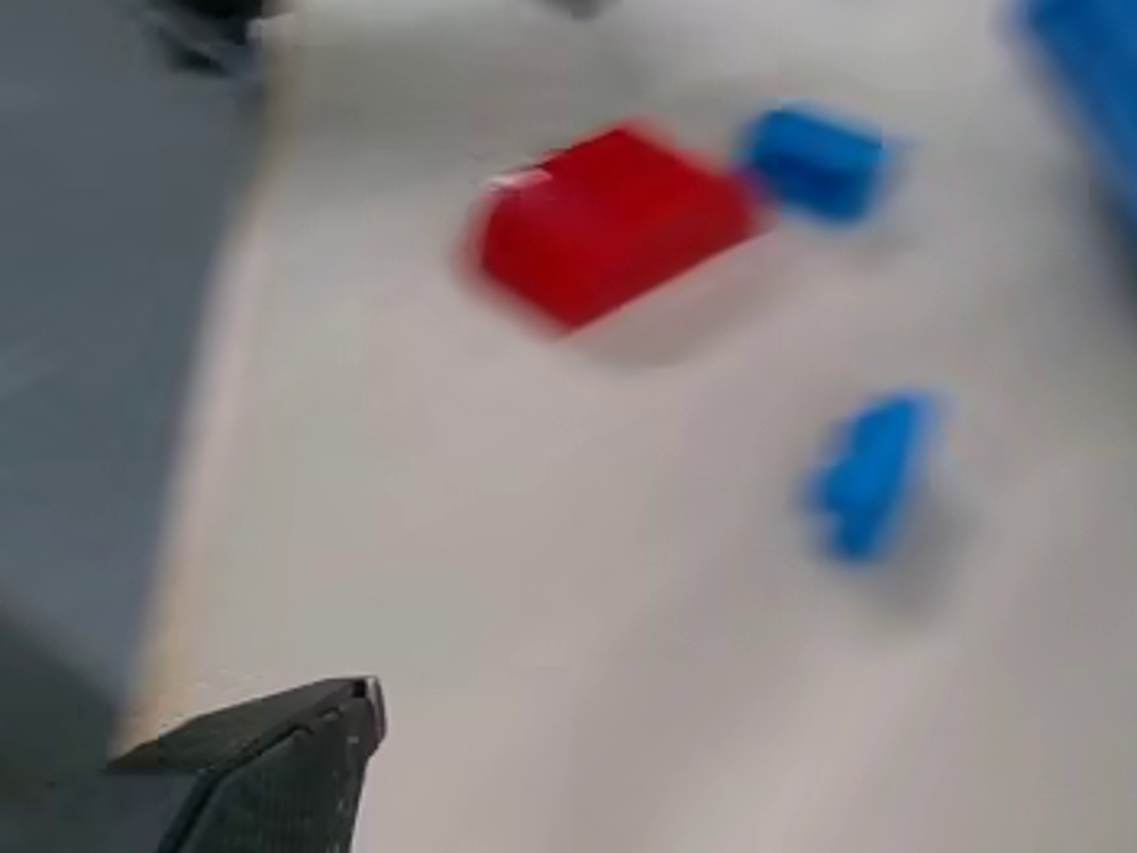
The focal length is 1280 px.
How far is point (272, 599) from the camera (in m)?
0.207
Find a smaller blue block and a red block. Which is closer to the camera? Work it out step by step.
Smaller blue block: pixel (870, 470), depth: about 21.9 cm
Red block: pixel (605, 224), depth: about 25.9 cm
Compare the depths: 21.9 < 25.9
Closer: smaller blue block
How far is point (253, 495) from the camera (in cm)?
22.2
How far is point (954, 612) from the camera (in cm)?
21.7
